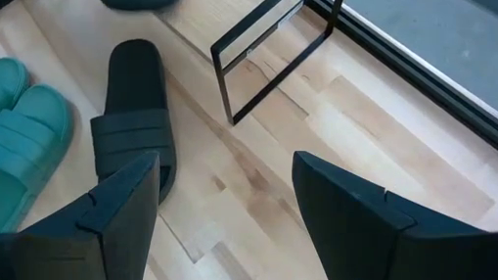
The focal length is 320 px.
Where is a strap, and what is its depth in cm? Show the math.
Position in the image: (13, 146)
Edges: (0, 168), (29, 117)
Apparent size = √((29 - 0)² + (168 - 117)²) = 59 px
True size ≈ 7.4 cm
Depth = focal length · true size / apparent size = 320 · 7.4 / 59 = 40.1 cm
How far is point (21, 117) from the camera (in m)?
0.430
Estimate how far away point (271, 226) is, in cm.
38.0
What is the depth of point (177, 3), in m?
0.340
